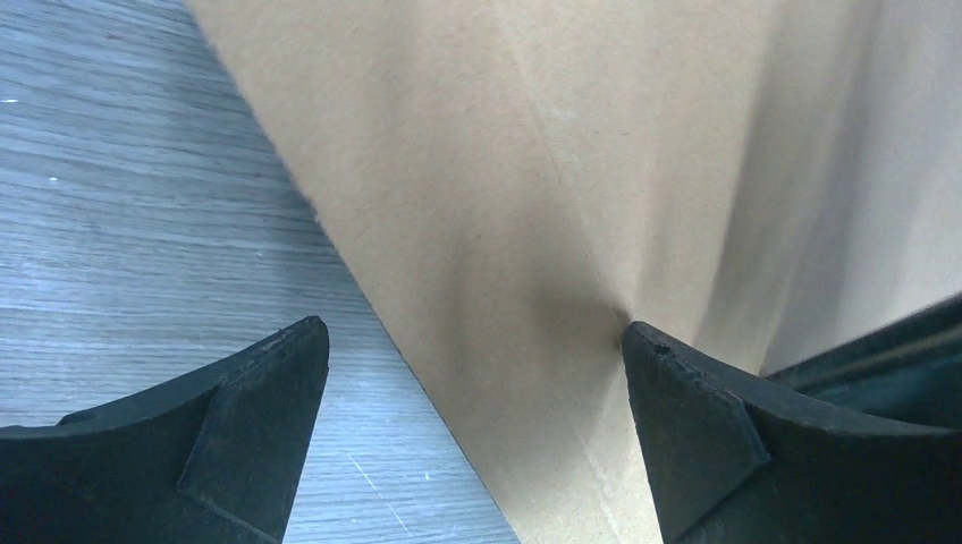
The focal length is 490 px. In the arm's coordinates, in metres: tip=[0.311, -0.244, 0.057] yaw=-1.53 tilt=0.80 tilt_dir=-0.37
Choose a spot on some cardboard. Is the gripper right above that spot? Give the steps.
Cardboard: at (582, 167)
Going straight down, the gripper lands at: (472, 333)
Gap right in the image ≈ 0.024 m
Gap up in the image ≈ 0.049 m
Image right, in the arm's axes = (cos(yaw), sin(yaw)) = (cos(-1.53), sin(-1.53)) = (0.041, -0.999)
Image up, in the arm's axes = (-sin(yaw), cos(yaw)) = (0.999, 0.041)
Move = gap right × image right + gap up × image up = 0.024 × (0.041, -0.999) + 0.049 × (0.999, 0.041) = (0.050, -0.022) m
Goal = tip + move = (0.311, -0.244) + (0.050, -0.022) = (0.361, -0.266) m
Length of the move = √(0.050² + (-0.022)²) = 0.055 m
Lined up (within 0.02 m)? 0.055 ≥ 0.02, so no
